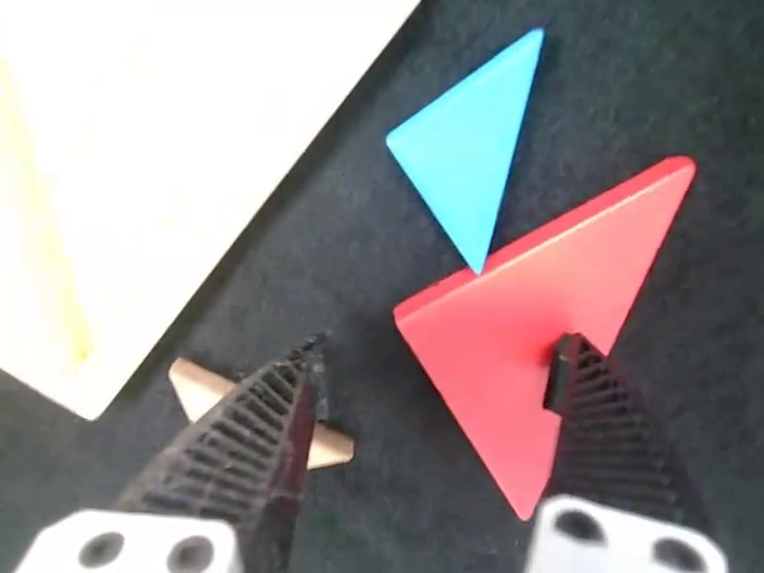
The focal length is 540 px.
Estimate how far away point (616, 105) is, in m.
0.111
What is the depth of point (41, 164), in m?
0.109
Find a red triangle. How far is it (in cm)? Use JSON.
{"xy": [542, 299], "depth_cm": 12.1}
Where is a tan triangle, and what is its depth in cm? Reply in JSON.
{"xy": [195, 386], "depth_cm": 12.8}
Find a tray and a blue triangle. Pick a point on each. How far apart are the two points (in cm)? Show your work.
Tray: at (179, 156), depth ≈ 10.8 cm
Blue triangle: at (472, 145), depth ≈ 10.6 cm
Difference across the image ≈ 5.8 cm
Depth difference = 10.8 − 10.6 = 0.2 cm
Straight-line distance = √(difference across the image² + depth difference²) = √(5.8² + 0.2²) = 5.8 cm
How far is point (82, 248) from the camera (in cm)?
11.6
